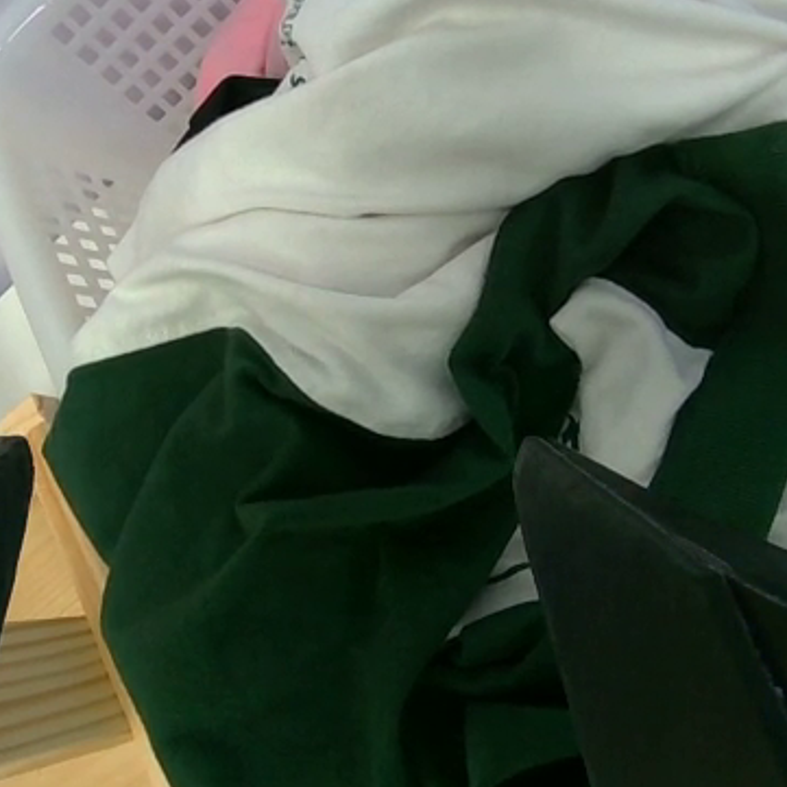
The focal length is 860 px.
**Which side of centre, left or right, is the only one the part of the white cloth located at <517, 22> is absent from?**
left

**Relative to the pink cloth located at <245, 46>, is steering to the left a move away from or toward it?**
toward

